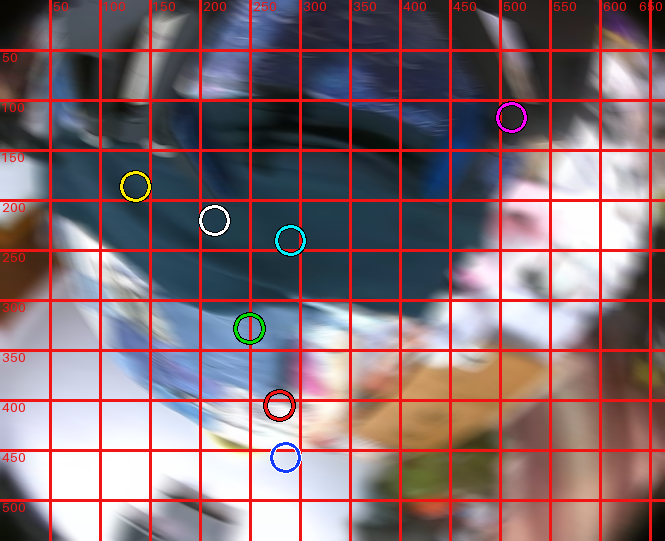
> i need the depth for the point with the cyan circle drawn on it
About 20.4 centimeters
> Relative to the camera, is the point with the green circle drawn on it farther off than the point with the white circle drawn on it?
Yes
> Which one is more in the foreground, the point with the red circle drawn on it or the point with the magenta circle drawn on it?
The point with the magenta circle drawn on it
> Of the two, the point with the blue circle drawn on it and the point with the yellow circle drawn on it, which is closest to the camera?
The point with the yellow circle drawn on it
